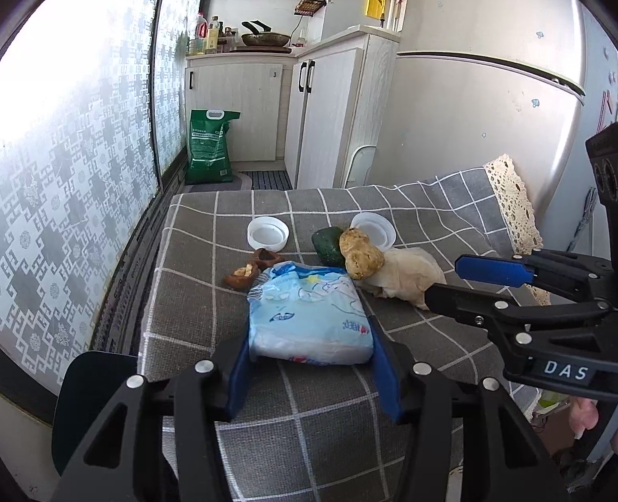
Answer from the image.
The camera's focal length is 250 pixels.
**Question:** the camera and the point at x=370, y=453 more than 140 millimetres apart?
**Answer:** No.

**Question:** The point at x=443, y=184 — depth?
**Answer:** Roughly 262 millimetres.

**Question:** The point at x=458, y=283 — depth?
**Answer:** Maybe 176 millimetres.

